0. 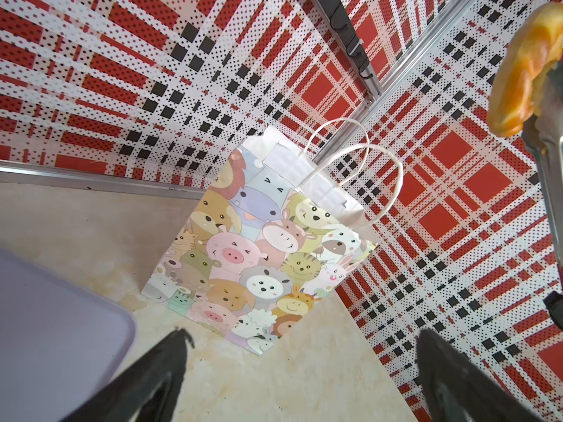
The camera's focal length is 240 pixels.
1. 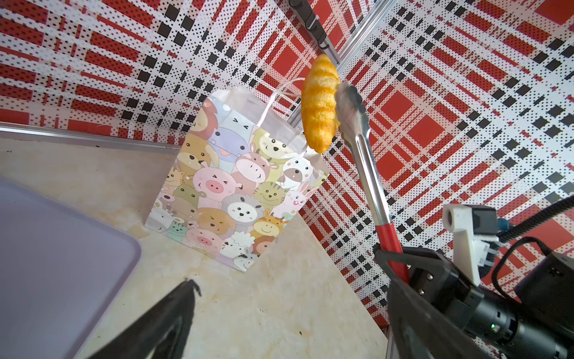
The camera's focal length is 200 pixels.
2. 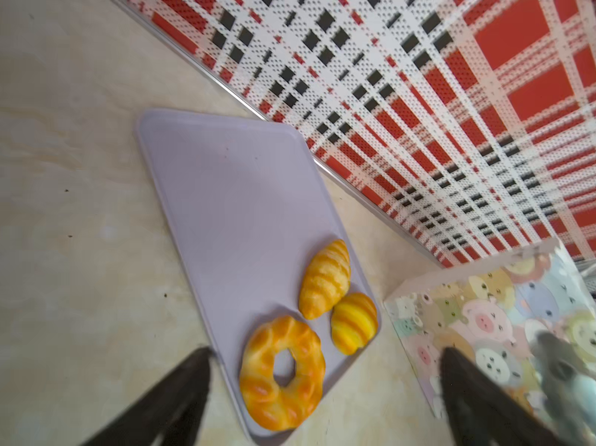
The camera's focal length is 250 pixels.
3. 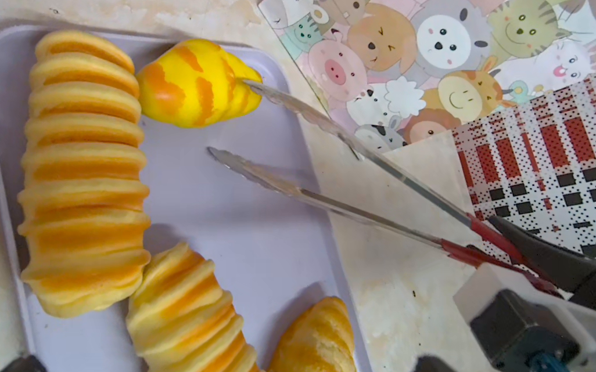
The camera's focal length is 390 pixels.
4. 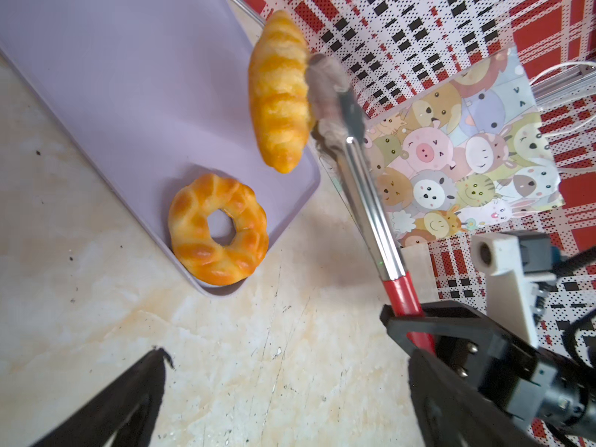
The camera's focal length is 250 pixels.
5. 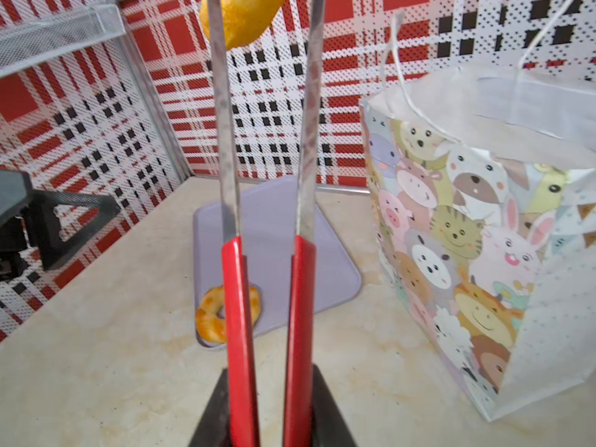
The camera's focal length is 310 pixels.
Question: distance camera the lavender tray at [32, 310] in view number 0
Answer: About 27.6 cm.

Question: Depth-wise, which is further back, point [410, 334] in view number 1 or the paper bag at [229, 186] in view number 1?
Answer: Looks like the paper bag at [229, 186] in view number 1.

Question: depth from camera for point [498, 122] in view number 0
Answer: The camera is 20.4 cm from point [498, 122] in view number 0.

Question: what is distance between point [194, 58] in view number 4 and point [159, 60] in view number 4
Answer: That's roughly 4.7 cm.

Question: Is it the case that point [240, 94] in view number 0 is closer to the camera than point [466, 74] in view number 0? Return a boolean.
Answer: true

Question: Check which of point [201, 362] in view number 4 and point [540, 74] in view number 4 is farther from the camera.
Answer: Point [540, 74] in view number 4, by depth.

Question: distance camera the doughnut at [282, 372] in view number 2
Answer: About 29.6 cm from the camera.

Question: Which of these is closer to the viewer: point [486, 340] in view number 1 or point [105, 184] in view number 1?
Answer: Pretty sure it's point [486, 340] in view number 1.

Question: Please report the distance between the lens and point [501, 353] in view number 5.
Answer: Depth: 27.4 cm.

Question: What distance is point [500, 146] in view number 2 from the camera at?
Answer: It's roughly 43.8 cm from the lens.

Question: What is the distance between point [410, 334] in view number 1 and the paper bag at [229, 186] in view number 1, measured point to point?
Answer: Roughly 27.7 cm.

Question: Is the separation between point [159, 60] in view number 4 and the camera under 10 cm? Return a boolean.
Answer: false

